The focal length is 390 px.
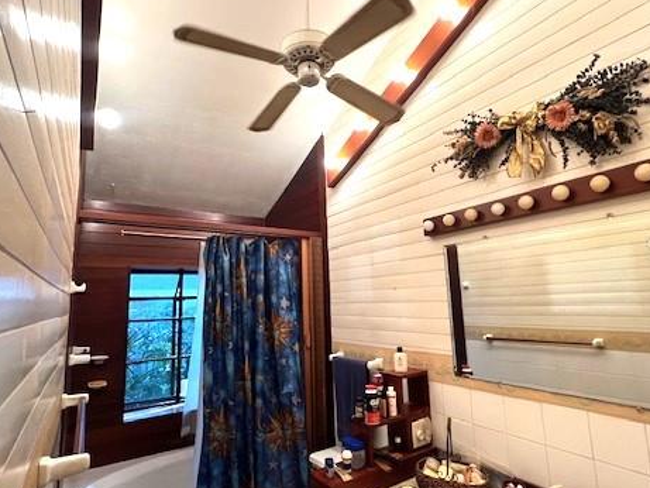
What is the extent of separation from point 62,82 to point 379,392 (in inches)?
65.9

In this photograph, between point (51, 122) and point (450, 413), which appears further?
point (450, 413)

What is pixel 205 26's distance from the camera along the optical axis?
7.14ft

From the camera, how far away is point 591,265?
1.40m

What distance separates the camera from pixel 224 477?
2.28m

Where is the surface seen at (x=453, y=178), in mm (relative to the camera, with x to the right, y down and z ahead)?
(635, -324, 1919)

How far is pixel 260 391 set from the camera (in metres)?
2.46

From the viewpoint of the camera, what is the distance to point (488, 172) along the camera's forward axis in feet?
5.75

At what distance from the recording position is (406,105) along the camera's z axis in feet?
7.36

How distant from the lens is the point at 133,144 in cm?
280

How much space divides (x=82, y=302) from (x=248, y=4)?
7.13 ft

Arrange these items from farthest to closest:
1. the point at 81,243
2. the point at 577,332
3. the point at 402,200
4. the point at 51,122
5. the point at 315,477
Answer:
the point at 81,243 > the point at 402,200 > the point at 315,477 > the point at 577,332 > the point at 51,122

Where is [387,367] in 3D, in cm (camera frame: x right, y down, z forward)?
(36, 70, 222)

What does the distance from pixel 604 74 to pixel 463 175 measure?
2.11ft

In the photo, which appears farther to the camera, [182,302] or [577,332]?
[182,302]

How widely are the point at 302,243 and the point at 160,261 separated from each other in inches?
44.3

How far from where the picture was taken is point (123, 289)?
2.85m

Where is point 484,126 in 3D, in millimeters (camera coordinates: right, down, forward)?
(704, -519, 1715)

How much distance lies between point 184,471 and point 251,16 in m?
3.05

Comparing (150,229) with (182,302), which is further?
(182,302)

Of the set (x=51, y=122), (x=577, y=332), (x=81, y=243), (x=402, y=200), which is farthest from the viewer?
(x=81, y=243)

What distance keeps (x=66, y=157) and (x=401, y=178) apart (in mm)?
1643

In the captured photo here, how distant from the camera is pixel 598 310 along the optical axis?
1.37 m
